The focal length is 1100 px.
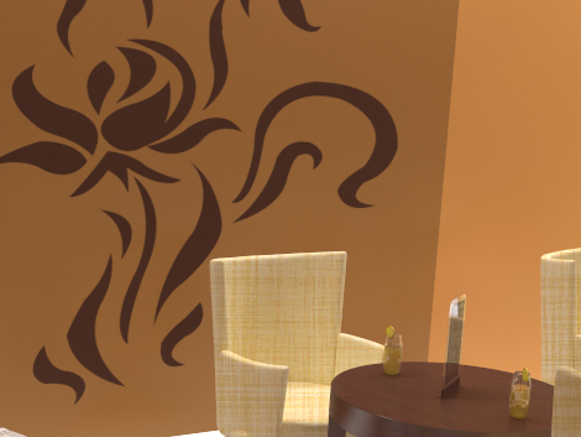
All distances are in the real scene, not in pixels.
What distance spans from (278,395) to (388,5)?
7.18 feet

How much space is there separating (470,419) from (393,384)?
43cm

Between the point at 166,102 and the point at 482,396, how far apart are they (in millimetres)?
1898

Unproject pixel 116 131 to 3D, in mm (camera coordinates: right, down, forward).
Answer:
(-725, -365, 4649)

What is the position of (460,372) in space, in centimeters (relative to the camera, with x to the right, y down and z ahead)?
(64, 58, 413)

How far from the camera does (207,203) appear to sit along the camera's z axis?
493 cm

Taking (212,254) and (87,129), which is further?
(212,254)

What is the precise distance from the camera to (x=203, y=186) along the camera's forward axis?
491cm

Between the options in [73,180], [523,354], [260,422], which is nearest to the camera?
[260,422]

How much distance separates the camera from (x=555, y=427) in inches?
113

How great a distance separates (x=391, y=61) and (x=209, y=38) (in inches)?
40.3

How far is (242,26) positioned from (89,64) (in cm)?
75

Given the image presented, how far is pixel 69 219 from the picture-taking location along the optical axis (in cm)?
459

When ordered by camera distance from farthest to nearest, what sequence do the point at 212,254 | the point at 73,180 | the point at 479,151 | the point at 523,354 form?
the point at 523,354
the point at 479,151
the point at 212,254
the point at 73,180

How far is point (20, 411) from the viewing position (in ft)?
15.1

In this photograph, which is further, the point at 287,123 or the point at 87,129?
the point at 287,123

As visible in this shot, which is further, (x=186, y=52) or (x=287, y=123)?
(x=287, y=123)

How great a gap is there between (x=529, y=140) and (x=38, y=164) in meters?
2.78

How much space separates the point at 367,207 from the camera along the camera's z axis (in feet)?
17.8

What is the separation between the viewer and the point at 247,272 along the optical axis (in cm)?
454

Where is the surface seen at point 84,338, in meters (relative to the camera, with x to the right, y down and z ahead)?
(-0.86, 0.50, 4.71)

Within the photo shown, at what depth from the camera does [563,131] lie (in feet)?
20.1

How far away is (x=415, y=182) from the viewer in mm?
5577
